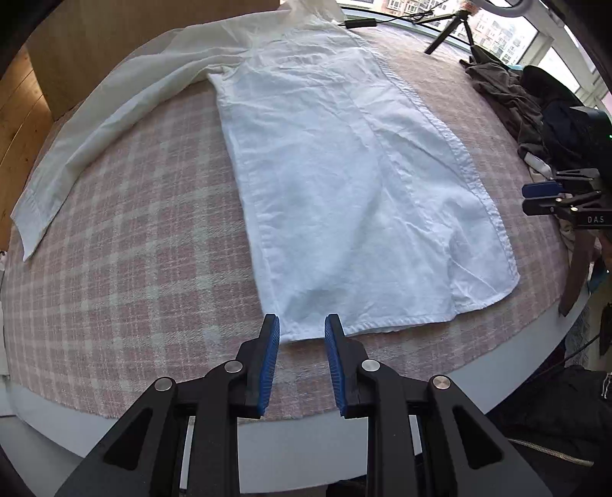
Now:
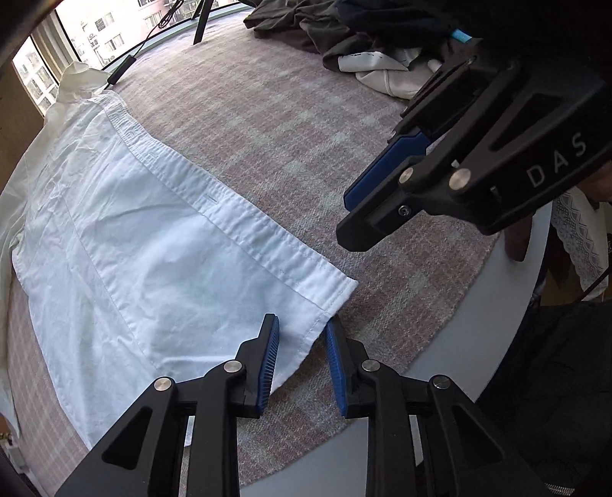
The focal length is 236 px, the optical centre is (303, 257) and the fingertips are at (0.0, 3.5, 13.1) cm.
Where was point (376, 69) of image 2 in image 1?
[542, 173]
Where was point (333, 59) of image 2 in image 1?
[524, 151]
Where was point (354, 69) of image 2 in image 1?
[531, 164]
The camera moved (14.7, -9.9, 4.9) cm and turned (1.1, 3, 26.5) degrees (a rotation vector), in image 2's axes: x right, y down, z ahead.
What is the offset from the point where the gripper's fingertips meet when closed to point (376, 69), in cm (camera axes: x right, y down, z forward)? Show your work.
In image 1: (542, 173)
Lens distortion: too large to triangulate
Estimated depth ≈ 17.2 cm
Right of the camera ≈ 7.3 cm
Down from the camera ≈ -18.8 cm
From the fingertips = (right, down, depth) − fingertips = (7.3, -18.8, 17.2) − (0.0, 3.5, 13.1) = (7.3, -22.3, 4.1) cm
Is that point where the fingertips would close? no
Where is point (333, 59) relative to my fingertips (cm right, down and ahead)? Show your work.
In image 1: (524, 151)
Lens distortion: too large to triangulate
Estimated depth ≈ 17.7 cm
Right of the camera ≈ 3.1 cm
Down from the camera ≈ -20.2 cm
From the fingertips = (right, down, depth) − fingertips = (3.1, -20.2, 17.7) − (0.0, 3.5, 13.1) = (3.1, -23.7, 4.6) cm
Is that point where the fingertips would close? no
